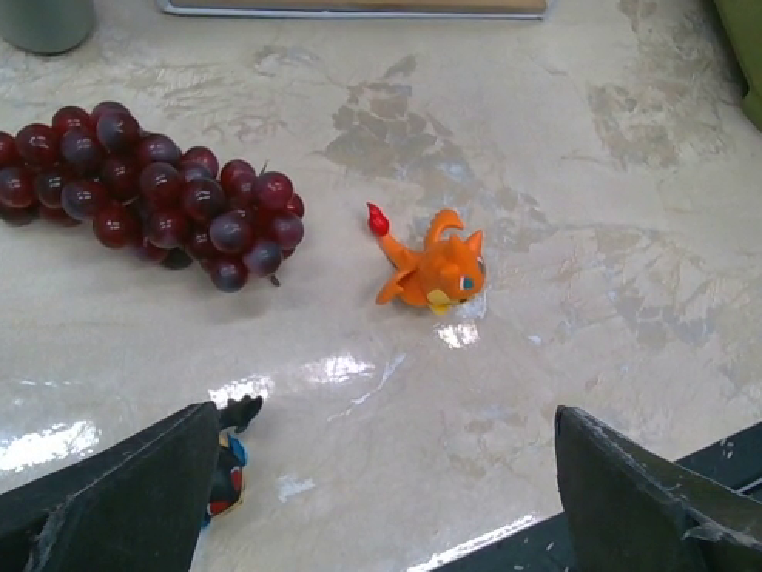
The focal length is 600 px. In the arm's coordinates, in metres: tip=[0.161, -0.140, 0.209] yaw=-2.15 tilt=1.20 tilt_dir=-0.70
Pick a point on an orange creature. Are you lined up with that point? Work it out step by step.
Orange creature: at (437, 267)
Spot straight below the gripper: (293, 485)
Gap right in the image ~ 0.066 m
Gap up in the image ~ 0.116 m
Image right, in the arm's axes = (cos(yaw), sin(yaw)) = (cos(-2.15), sin(-2.15)) = (-0.547, -0.837)
Image up, in the arm's axes = (-sin(yaw), cos(yaw)) = (0.837, -0.547)
Move = gap right * image right + gap up * image up = 0.066 * (-0.547, -0.837) + 0.116 * (0.837, -0.547) = (0.061, -0.119) m
Goal = tip + move = (0.161, -0.140) + (0.061, -0.119) = (0.222, -0.259) m
Distance to move = sqrt(0.061**2 + (-0.119)**2) = 0.134 m
Lined up (within 0.02 m)? 0.134 >= 0.02, so no
